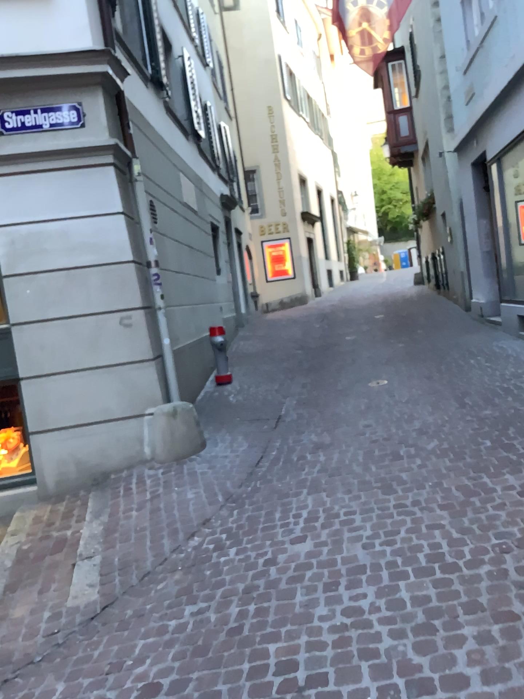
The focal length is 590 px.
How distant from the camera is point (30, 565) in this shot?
3.77 metres

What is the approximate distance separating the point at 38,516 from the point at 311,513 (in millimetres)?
2330

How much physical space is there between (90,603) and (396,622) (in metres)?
1.68

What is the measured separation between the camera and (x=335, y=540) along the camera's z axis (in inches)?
121

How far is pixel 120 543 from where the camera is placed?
12.1 feet

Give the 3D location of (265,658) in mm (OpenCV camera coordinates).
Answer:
(15, 1214, 2258)

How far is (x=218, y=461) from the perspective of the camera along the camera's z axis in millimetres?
4805

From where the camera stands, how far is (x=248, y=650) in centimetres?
234

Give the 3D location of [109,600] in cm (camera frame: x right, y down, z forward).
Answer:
(-80, 136, 309)

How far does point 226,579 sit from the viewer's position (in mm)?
2980

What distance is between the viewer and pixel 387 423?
4.84 m

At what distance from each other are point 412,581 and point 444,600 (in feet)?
0.68

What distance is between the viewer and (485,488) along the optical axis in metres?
3.28

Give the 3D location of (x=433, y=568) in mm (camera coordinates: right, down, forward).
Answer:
(771, 1005, 2615)

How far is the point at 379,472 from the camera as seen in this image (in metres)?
3.87
